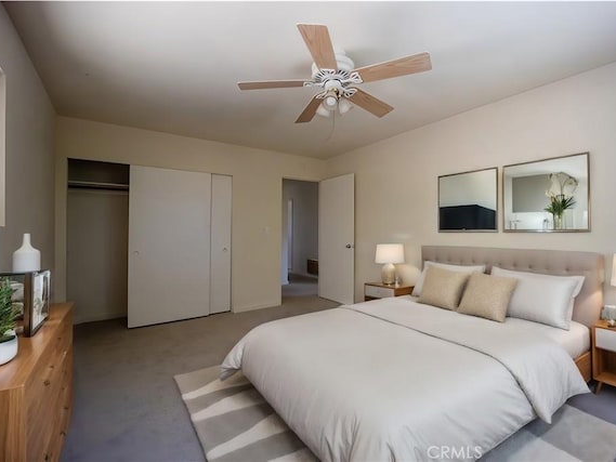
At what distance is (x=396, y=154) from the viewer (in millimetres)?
4218

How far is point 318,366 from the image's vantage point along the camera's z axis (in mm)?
1638

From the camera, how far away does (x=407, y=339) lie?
1.95m

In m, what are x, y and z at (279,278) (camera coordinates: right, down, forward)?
(-0.46, 0.79, 5.17)

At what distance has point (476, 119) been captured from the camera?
3.25 m

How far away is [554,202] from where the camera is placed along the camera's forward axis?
105 inches

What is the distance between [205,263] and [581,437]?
4.22 meters

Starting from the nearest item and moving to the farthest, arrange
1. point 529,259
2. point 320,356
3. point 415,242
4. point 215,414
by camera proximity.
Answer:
point 320,356
point 215,414
point 529,259
point 415,242

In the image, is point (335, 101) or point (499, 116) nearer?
point (335, 101)

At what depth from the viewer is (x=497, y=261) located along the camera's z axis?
118 inches

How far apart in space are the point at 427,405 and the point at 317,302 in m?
4.01

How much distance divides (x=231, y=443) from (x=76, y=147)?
12.3 feet

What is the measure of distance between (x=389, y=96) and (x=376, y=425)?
2.81m

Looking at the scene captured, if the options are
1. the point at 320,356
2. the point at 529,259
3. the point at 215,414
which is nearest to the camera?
the point at 320,356

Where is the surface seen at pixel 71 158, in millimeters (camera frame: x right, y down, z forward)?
(-2806, -865, 3794)

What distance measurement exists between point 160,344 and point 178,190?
6.63ft

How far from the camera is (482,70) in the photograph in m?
2.50

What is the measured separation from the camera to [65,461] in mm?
1671

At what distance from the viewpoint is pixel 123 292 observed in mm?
4554

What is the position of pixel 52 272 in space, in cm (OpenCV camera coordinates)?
(-284, 46, 355)

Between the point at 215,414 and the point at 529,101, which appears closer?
the point at 215,414

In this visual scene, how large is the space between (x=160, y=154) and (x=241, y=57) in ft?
7.85

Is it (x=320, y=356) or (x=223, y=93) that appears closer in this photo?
(x=320, y=356)
